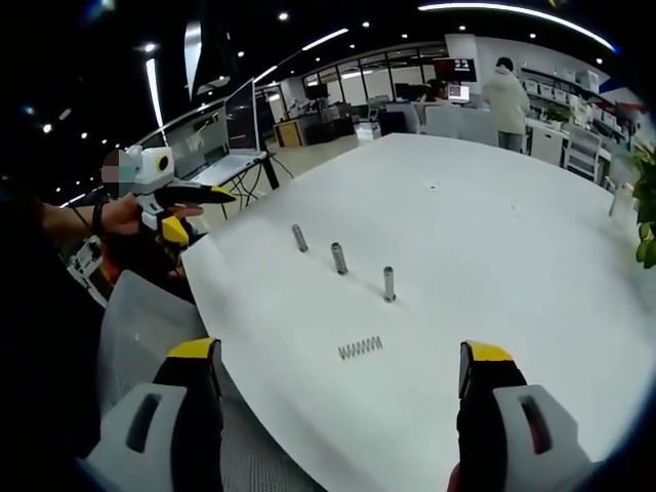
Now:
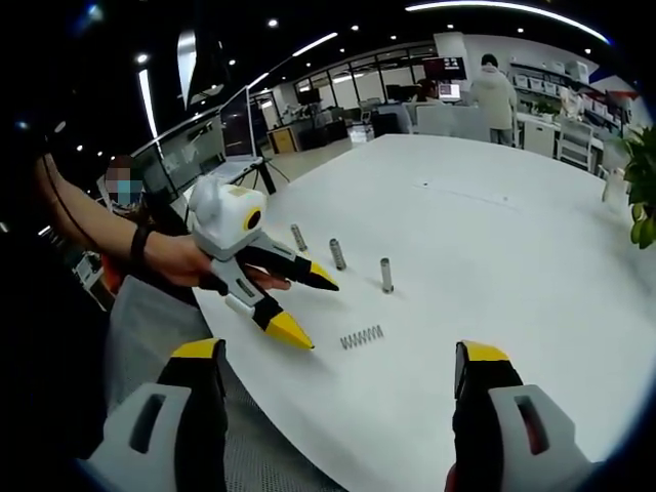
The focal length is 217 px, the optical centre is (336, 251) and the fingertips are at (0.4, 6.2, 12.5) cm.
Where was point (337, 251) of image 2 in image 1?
[339, 256]
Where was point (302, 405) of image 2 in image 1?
[299, 411]
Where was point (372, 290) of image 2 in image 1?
[373, 298]
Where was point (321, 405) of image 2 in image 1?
[317, 415]
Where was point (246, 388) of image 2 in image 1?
[240, 393]
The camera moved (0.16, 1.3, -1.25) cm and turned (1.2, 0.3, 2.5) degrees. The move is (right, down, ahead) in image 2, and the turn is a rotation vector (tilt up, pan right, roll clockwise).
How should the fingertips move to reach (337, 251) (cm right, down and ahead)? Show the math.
In image 1: (339, 256)
Lens distortion: small
With the camera's turn undone = (339, 256) rotated by (-1.2, -0.3, -2.5) degrees = (338, 260)
Shift in y = 260 − 251 = 9 px, too small to triangulate
Estimated depth ≈ 33.7 cm
Right of the camera = (x − centre x) × depth / focal length = (337 − 336) × 33.7 / 217 = 0.2 cm
Down from the camera = (y − centre y) × depth / focal length = (251 − 251) × 33.7 / 217 = 0.0 cm
Offset = (right, down, depth) − fingertips = (0.2, 0.0, 33.7) − (0.4, 6.2, 12.5) = (-0.2, -6.2, 21.2) cm
Between the fingers? no
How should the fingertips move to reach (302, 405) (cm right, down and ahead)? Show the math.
In image 1: (299, 411)
Lens distortion: too large to triangulate
Estimated depth ≈ 20.2 cm
Right of the camera ≈ -3.9 cm
Down from the camera ≈ 17.8 cm
Offset = (right, down, depth) − fingertips = (-3.9, 17.8, 20.2) − (0.4, 6.2, 12.5) = (-4.3, 11.6, 7.7) cm
Between the fingers? no
